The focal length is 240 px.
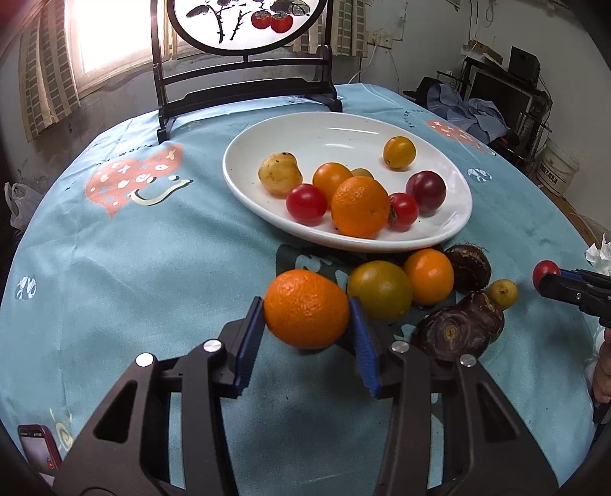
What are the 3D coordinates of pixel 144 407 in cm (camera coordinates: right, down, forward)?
(-4.6, 4.7, 4.2)

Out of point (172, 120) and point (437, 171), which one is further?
point (172, 120)

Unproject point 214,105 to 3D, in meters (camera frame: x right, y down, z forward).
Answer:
(-0.181, -0.272, 0.383)

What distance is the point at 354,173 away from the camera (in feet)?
0.661

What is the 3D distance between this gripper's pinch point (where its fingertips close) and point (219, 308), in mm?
57

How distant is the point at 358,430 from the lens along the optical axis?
9.3 cm

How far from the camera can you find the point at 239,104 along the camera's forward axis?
0.440m

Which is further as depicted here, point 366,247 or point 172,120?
point 172,120

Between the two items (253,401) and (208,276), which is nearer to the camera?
(253,401)

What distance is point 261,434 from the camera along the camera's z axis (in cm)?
9.1

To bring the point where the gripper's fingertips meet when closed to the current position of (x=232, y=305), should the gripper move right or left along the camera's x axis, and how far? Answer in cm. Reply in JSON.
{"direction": "left", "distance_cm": 4.7}

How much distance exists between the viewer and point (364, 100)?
48.3cm

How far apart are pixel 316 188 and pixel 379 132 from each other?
200mm

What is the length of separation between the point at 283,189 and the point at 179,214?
0.100m

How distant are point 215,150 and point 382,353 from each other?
0.979 ft

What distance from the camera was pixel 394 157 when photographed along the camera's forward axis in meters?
0.245

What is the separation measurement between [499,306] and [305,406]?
0.153 metres

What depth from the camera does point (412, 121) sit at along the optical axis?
15.64 inches

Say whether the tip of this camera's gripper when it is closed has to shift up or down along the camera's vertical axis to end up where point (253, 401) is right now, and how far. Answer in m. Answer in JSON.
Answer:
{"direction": "down", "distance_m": 0.052}

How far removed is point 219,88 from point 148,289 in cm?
40.8

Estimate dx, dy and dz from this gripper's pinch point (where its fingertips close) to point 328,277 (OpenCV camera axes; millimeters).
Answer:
(16, -11, 24)

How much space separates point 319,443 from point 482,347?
0.341ft

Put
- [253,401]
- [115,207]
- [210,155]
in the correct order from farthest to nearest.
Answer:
[210,155] > [115,207] > [253,401]

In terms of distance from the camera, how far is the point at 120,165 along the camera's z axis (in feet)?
0.814

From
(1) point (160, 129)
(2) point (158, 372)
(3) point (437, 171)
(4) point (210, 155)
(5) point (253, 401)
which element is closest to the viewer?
(2) point (158, 372)

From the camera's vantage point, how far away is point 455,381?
58 millimetres

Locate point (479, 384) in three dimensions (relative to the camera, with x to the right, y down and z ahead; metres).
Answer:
(0.057, 0.046, 0.050)
